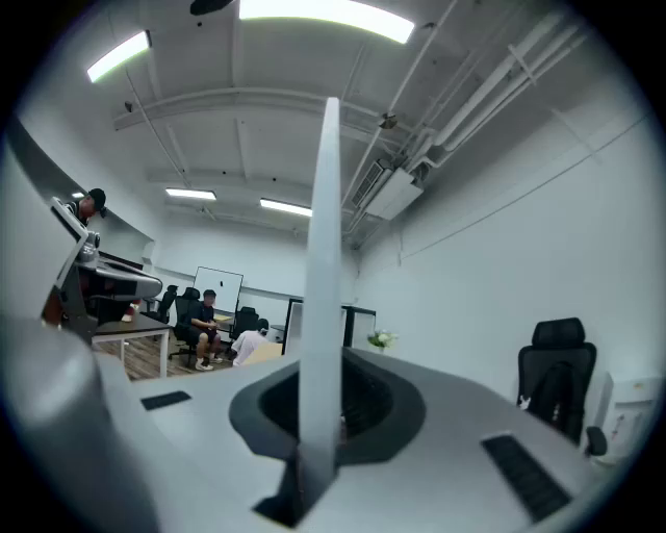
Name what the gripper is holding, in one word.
Nothing
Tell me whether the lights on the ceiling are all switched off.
No, several of the ceiling lights are lit.
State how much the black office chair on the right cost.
I can't tell from the photo how much that chair cost.
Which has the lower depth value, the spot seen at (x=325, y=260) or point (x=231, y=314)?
The spot seen at (x=325, y=260)
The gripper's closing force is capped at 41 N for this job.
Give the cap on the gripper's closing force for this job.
The gripper's closing force is capped at 41 N.
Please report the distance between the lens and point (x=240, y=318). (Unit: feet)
10.3 ft
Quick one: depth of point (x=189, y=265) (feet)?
10.3 ft
